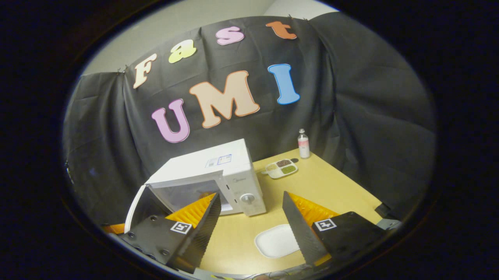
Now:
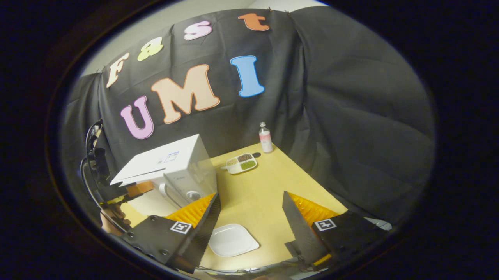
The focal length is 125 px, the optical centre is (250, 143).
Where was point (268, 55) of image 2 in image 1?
[300, 63]
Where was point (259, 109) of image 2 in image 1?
[296, 116]
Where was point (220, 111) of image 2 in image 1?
[259, 118]
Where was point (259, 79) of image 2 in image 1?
[295, 87]
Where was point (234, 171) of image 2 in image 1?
[275, 175]
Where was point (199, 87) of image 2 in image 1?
[239, 93]
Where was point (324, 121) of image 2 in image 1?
[353, 127]
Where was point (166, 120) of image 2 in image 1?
[205, 125]
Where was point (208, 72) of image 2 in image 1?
[248, 79]
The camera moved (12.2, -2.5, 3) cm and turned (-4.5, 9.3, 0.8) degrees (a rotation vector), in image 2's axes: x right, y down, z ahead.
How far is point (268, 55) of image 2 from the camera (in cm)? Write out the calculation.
Match in image 1: (300, 63)
Lens distortion: too large to triangulate
Estimated depth ≈ 66.0 cm
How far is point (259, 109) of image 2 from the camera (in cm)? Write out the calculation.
Match in image 1: (296, 116)
Lens distortion: too large to triangulate
Estimated depth ≈ 81.6 cm
